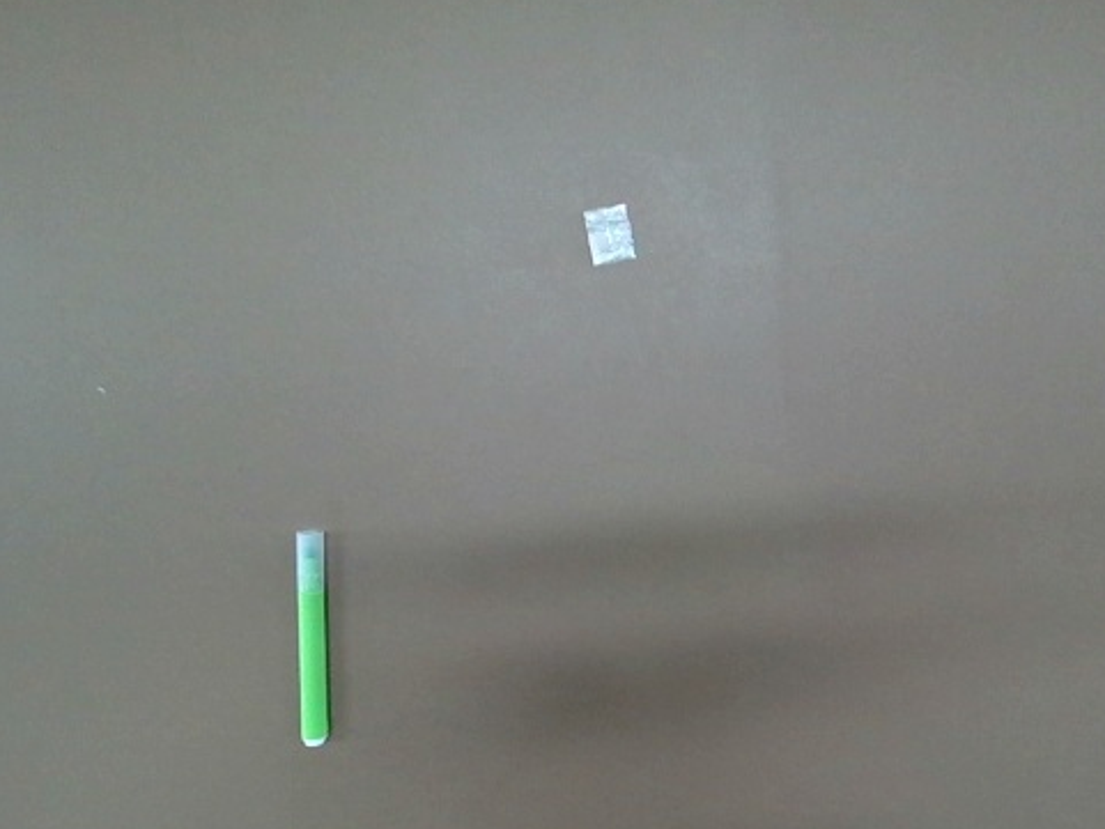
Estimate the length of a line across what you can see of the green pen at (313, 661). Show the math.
Actual size ≈ 13.0 cm
Edge pixels: (310, 531), (316, 744)
Apparent size = √((316 - 310)² + (744 - 531)²) = 213 px
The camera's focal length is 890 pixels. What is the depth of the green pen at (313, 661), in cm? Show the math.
Distance = focal length × actual size / apparent size = 890 × 13.0 / 213 = 54.3 cm
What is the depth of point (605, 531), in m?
0.52
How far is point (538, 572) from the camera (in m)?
0.53
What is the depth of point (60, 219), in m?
0.49
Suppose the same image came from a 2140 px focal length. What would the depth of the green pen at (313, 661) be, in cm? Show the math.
Distance = focal length × actual size / apparent size = 2140 × 13.0 / 213 = 130.6 cm
